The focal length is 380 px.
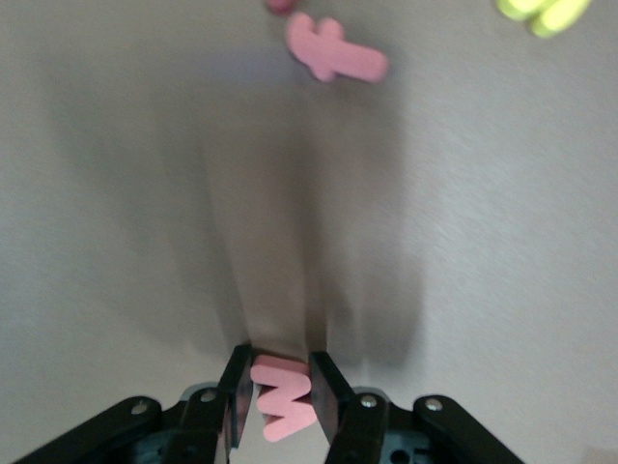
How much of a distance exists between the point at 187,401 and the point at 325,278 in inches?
2.52

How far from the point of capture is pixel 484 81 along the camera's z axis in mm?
125

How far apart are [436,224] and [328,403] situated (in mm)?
73

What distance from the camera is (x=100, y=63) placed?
0.14m

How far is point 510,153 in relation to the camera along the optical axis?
0.424ft

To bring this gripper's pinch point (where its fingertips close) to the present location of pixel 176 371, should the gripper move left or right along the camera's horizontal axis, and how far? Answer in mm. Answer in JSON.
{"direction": "left", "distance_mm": 48}

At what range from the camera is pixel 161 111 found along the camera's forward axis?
137mm

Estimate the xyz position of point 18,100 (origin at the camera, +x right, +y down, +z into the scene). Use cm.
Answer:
(-11.1, -5.1, 14.1)

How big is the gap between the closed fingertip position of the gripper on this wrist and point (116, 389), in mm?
77

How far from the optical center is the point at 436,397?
111mm

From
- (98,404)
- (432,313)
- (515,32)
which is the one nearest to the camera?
(515,32)

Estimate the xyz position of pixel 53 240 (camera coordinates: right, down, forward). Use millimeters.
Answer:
(-106, 3, 153)

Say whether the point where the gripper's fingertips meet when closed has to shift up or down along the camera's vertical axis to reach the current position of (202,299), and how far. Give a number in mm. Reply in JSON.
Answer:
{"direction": "up", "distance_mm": 33}

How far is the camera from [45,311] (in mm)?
161

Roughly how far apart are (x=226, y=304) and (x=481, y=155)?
0.11 m

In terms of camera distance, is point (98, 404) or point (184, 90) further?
point (98, 404)

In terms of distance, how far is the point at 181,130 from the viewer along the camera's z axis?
138 millimetres

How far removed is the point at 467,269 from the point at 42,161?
0.557ft

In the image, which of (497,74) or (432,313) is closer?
(497,74)

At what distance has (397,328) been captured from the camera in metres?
0.15

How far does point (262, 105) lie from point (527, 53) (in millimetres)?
91

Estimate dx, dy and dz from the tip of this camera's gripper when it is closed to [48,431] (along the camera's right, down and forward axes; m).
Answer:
(-0.113, 0.033, 0.011)

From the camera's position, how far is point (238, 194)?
5.56 inches

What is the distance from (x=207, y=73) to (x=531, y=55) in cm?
11.0

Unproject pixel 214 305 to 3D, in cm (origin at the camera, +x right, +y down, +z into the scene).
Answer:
(-3.9, 3.0, 15.3)

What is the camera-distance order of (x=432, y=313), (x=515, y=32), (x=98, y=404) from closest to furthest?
(x=515, y=32), (x=432, y=313), (x=98, y=404)
